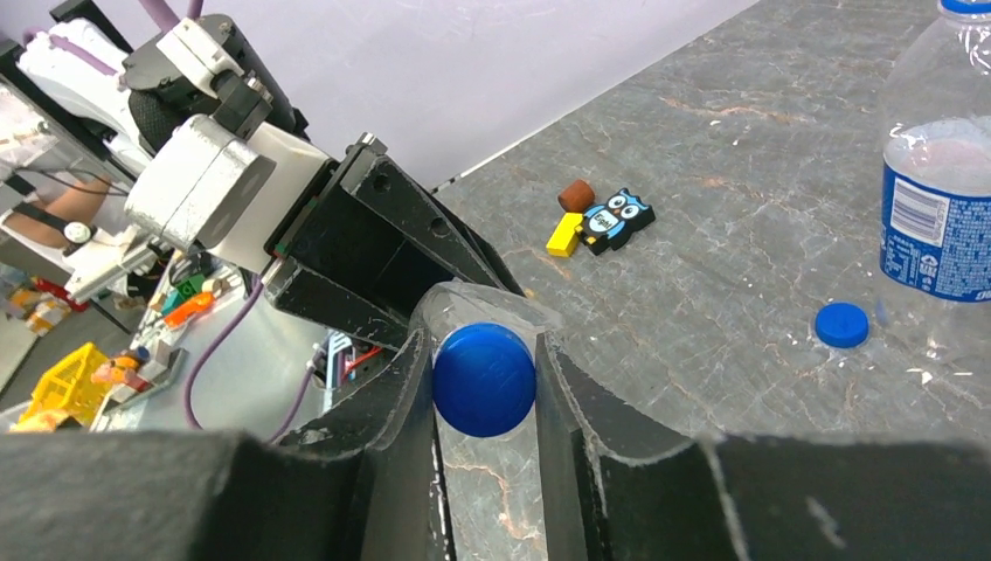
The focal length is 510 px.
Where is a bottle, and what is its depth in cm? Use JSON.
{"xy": [934, 285], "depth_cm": 26.1}
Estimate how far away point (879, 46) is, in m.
0.50
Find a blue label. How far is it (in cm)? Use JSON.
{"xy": [934, 221], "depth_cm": 23.4}
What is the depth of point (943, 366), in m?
0.30
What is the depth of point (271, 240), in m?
0.21
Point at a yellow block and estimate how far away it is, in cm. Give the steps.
Pixel: (562, 242)
Edges: (554, 255), (579, 214)
Apparent span = sqrt((579 - 554)**2 + (255 - 214)**2) = 48 px
Actual span ~ 5.1 cm
Depth = focal length * actual span / apparent span = 510 * 5.1 / 48 = 54.2 cm
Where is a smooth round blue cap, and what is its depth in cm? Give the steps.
Pixel: (483, 365)
Edges: (484, 323), (484, 436)
Apparent span = 436 - 323 = 113 px
Actual span ~ 2.9 cm
Depth = focal length * actual span / apparent span = 510 * 2.9 / 113 = 13.1 cm
